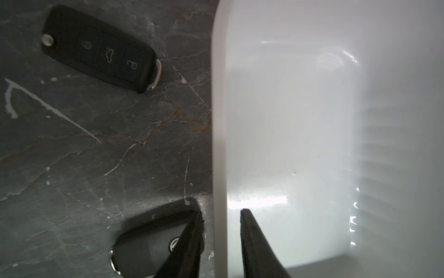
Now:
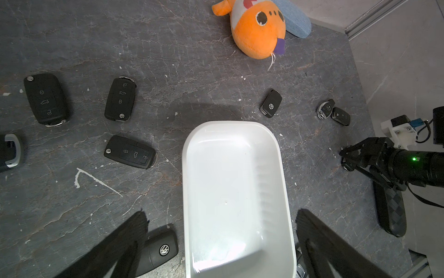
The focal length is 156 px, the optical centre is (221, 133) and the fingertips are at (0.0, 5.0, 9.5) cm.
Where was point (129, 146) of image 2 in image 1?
[94, 34]
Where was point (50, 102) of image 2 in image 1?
out of view
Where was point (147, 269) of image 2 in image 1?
[143, 271]
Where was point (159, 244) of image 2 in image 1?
[169, 235]
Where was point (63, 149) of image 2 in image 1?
out of view
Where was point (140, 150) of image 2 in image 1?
[120, 47]
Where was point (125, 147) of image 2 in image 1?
[85, 35]
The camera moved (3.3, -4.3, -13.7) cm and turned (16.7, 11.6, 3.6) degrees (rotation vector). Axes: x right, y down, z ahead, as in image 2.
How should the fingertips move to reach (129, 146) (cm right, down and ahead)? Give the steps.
In image 1: (94, 34)
Lens distortion: small
Corrected for the turn = (94, 34) rotated by (-16.7, -11.6, -3.6) degrees = (49, 85)
Disparity in x = 49 - 129 = -80 px
Pixels from centre = 49 - 221 = -172 px
Depth = (focal length × move right - pixels from centre × move ahead) / disparity = (156 × 3.3 - (-172) × (-13.7)) / (-80) = (514.8 - 2356.4) / (-80) = -1841.6 / (-80) = 23.0 cm
Right of the camera = (x - centre x) × depth / focal length = (129 - 221) × 23.0 / 156 = -13.6 cm
Down from the camera = (y - centre y) × depth / focal length = (146 - 133) × 23.0 / 156 = 1.9 cm
Offset = (right, down, depth) - fingertips = (-13.6, 1.9, 23.0) - (0.0, 5.0, 9.5) = (-13.6, -3.1, 13.5) cm
Would closing now pinch that exact spot? no
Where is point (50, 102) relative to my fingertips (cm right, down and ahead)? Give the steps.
In image 1: out of view, so can't triangulate
Depth by eye ≈ 20.6 cm
Right of the camera ≈ -22.7 cm
Down from the camera ≈ -3.7 cm
Offset = (right, down, depth) - fingertips = (-22.7, -3.7, 20.6) - (0.0, 5.0, 9.5) = (-22.7, -8.7, 11.1) cm
Would closing now pinch that exact spot? no
